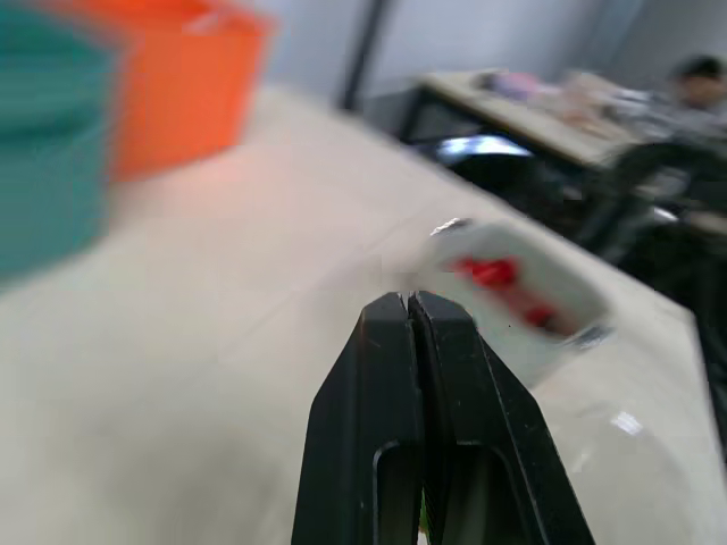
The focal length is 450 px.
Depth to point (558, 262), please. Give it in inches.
It's about 17.5in away.
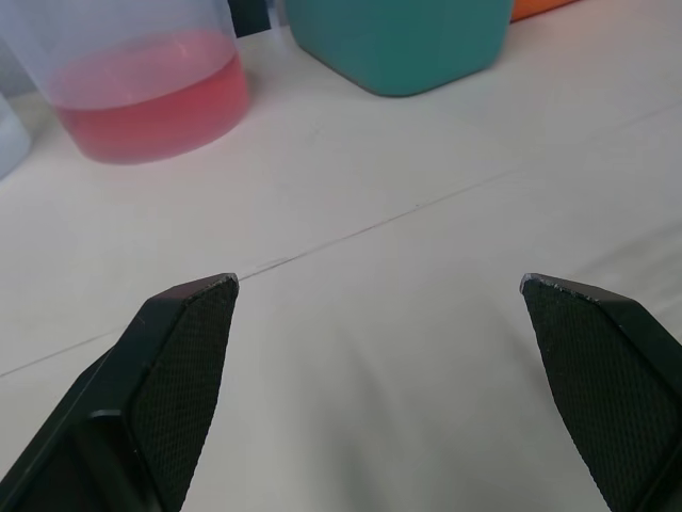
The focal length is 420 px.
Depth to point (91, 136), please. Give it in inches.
It's about 13.7in away.
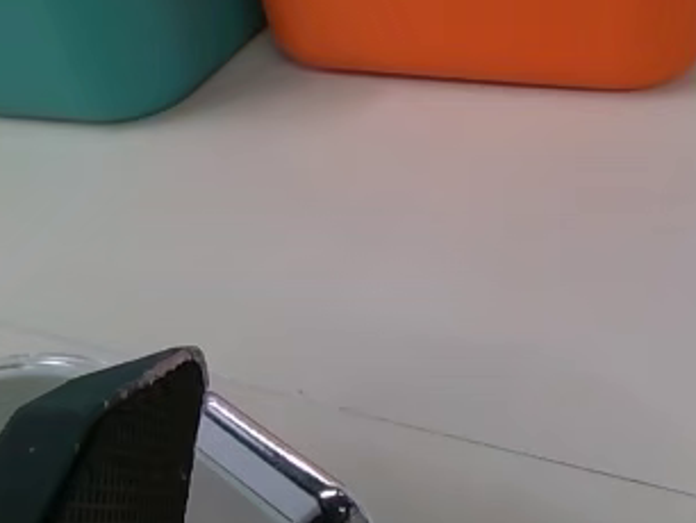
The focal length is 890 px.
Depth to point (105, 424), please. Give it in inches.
It's about 2.9in away.
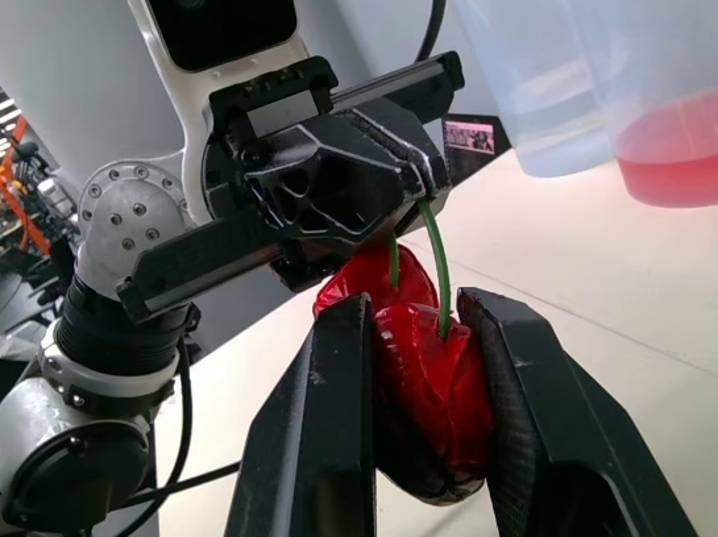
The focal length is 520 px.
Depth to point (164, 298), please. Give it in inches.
It's about 5.3in away.
